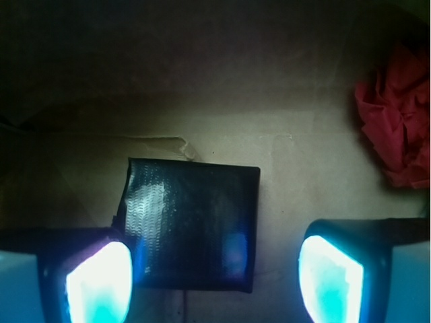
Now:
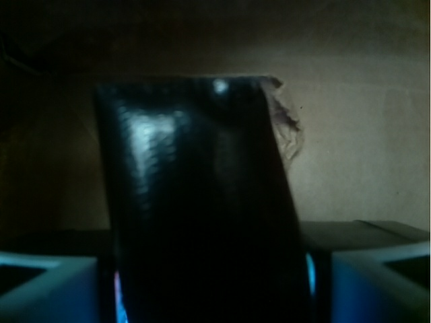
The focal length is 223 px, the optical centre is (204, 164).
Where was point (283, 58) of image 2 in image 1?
[199, 117]
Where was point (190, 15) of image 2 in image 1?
[132, 91]
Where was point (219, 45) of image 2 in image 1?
[155, 110]
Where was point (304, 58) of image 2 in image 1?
[214, 117]
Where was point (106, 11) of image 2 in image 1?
[71, 91]
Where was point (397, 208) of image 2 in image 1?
[283, 222]
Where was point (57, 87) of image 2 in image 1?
[39, 142]
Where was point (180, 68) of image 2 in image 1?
[128, 126]
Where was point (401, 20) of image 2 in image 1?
[285, 82]
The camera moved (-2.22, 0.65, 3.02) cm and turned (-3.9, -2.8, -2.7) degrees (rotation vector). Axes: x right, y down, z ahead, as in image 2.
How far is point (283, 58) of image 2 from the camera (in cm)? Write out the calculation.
Same point in image 1: (199, 117)
Lens distortion: small
With the camera's turn undone = (199, 117) rotated by (3.9, 2.8, 2.7) degrees = (213, 101)
Disparity in x = 213 − 283 = -70 px
Pixels from centre = 213 − 204 = 9 px
Depth = (focal length × move right − pixels from centre × move ahead) / disparity = (223 × (-2.22) − 9 × 3.02) / (-70) = (-495.06 − 27.18) / (-70) = -522.24 / (-70) = 7.5 cm
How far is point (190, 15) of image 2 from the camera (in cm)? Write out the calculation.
Same point in image 1: (132, 91)
Lens distortion: too large to triangulate
Depth ≈ 7.0 cm
